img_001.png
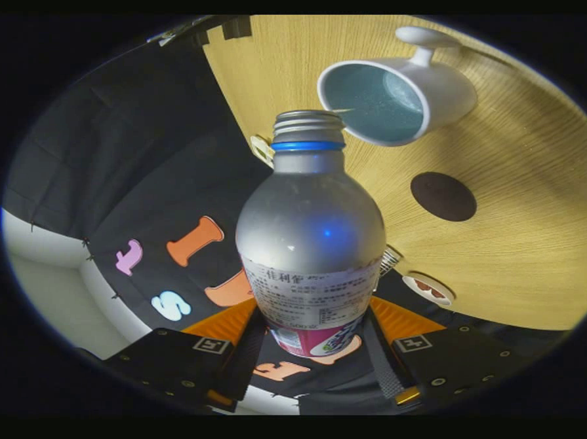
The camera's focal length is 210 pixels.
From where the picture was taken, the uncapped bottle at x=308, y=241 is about 71 millimeters away.
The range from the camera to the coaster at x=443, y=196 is 193 millimeters.
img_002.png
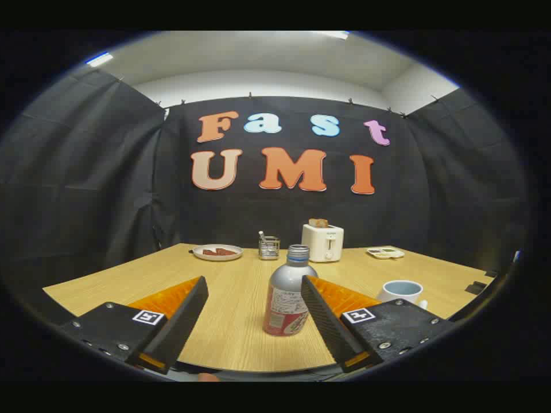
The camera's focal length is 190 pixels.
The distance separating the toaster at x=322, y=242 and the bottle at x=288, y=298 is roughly 442 millimeters.
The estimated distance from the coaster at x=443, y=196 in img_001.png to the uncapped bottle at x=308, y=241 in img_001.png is 205 millimeters.
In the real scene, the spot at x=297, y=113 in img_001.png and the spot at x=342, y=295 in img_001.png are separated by 84 millimeters, point to point.
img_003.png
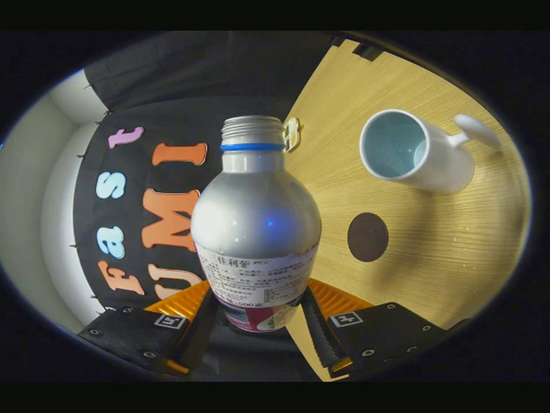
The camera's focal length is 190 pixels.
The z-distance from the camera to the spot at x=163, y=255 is 579 millimeters.
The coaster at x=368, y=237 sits 223 millimeters from the camera.
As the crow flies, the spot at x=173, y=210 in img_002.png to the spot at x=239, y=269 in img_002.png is 530 millimeters.
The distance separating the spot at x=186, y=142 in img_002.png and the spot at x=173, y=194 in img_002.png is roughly 319 millimeters.
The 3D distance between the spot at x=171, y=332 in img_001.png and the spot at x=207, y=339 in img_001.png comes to 20 millimeters.
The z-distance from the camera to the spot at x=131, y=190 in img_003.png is 554 millimeters.
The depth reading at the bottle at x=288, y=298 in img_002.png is 200 millimeters.
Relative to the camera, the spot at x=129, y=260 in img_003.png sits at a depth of 550 millimeters.
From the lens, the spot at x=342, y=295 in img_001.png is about 80 millimeters away.
